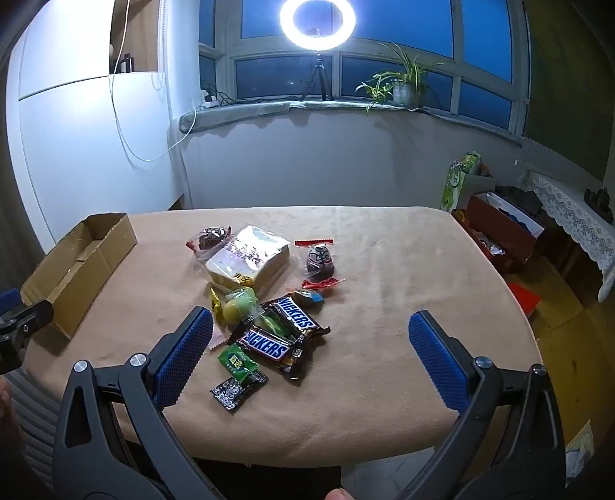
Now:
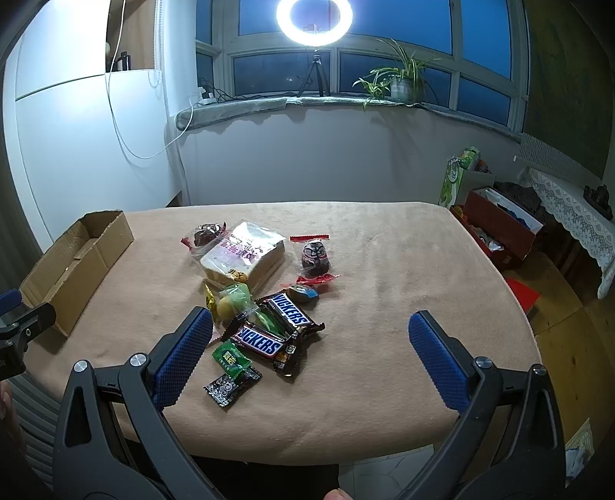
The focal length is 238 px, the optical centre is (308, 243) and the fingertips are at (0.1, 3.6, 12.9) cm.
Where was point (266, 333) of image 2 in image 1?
[273, 336]
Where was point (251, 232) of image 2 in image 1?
[257, 236]
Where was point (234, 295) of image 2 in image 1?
[240, 299]
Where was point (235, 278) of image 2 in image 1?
[240, 282]
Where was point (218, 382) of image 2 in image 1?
[225, 386]
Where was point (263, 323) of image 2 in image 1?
[269, 327]
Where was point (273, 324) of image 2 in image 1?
[279, 328]
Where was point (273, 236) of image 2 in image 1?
[278, 240]
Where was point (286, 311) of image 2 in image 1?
[292, 315]
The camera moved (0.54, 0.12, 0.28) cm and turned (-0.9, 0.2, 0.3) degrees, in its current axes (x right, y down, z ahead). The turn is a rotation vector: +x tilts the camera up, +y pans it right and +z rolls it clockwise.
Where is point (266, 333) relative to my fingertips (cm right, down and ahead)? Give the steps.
Match in image 1: (273, 336)
Lens distortion: small
Corrected for the turn = (273, 336) rotated by (0.9, -0.2, -0.3) degrees = (273, 332)
Parallax in x = 273 − 266 = 7 px, too small to triangulate
Depth by eye ≈ 21.3 cm
Right of the camera ≈ -4.0 cm
Down from the camera ≈ 8.6 cm
Offset = (right, down, depth) − fingertips = (-4.0, 8.6, 21.3) − (0.1, 3.6, 12.9) = (-4.1, 5.0, 8.4) cm
Is that point where the fingertips would close? no
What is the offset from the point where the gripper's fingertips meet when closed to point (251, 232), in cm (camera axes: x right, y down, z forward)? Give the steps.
Match in image 1: (257, 236)
Lens distortion: small
Corrected for the turn = (257, 236) rotated by (0.9, -0.2, -0.3) degrees = (256, 233)
Parallax in x = 256 − 251 = 5 px, too small to triangulate
Depth by eye ≈ 32.5 cm
Right of the camera = (x − centre x) × depth / focal length = (251 − 308) × 32.5 / 238 = -7.8 cm
Down from the camera = (y − centre y) × depth / focal length = (232 − 243) × 32.5 / 238 = -1.5 cm
Offset = (right, down, depth) − fingertips = (-7.8, -1.5, 32.5) − (0.1, 3.6, 12.9) = (-7.9, -5.1, 19.6) cm
Is that point where the fingertips would close? no
